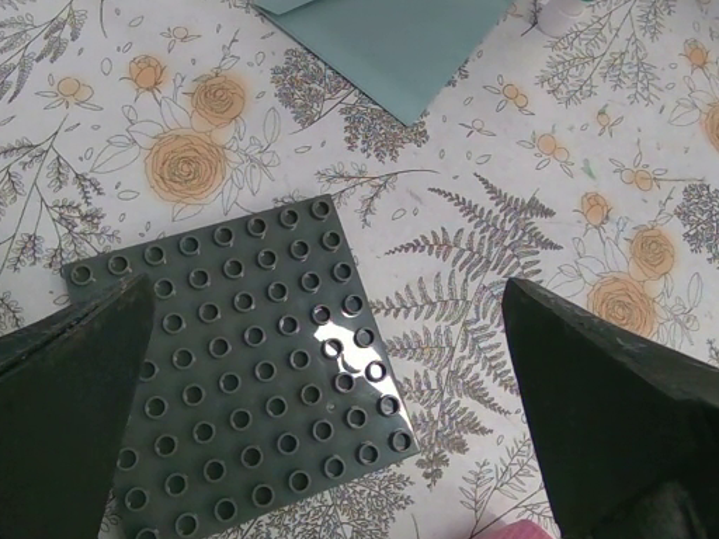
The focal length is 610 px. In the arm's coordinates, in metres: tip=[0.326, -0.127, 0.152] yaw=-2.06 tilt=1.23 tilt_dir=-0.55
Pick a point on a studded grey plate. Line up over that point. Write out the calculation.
Studded grey plate: pixel (268, 417)
Spot straight below the gripper: (279, 359)
Offset right in the picture ≈ -0.003 m
Offset up in the picture ≈ -0.026 m
Picture right, in the arm's axes = (cos(yaw), sin(yaw)) = (cos(-2.06), sin(-2.06)) = (-0.470, -0.883)
Picture up, in the arm's axes = (-sin(yaw), cos(yaw)) = (0.883, -0.470)
Move = offset right × picture right + offset up × picture up = -0.003 × (-0.470, -0.883) + (-0.026) × (0.883, -0.470) = (-0.022, 0.015) m
Target = tip + move = (0.326, -0.127) + (-0.022, 0.015) = (0.304, -0.112) m
Length of the move = √((-0.022)² + 0.015²) = 0.027 m
Already lined up (within 0.02 m)? 0.027 ≥ 0.02, so no
